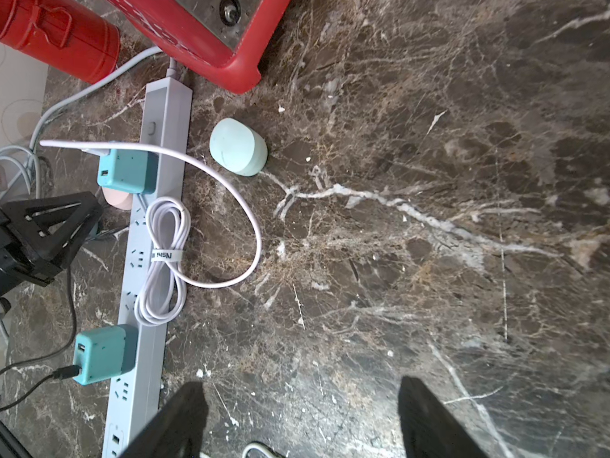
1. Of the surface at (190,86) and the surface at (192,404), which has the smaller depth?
surface at (192,404)
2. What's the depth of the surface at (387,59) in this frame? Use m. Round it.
0.23
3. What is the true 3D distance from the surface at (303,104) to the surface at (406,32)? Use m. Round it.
0.09
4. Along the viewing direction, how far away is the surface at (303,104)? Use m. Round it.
0.27
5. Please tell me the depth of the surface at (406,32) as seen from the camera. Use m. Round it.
0.23
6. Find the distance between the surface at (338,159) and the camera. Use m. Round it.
0.25
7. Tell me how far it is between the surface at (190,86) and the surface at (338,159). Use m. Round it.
0.22
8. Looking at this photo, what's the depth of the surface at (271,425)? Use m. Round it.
0.25
